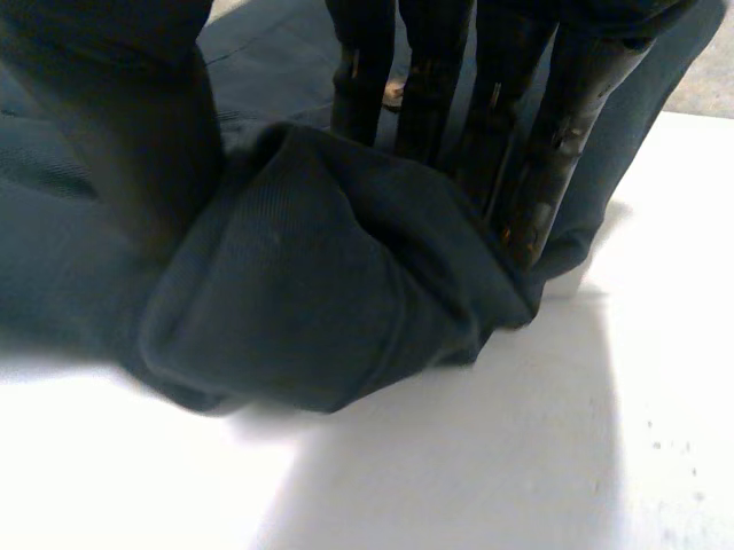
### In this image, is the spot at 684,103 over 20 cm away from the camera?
Yes

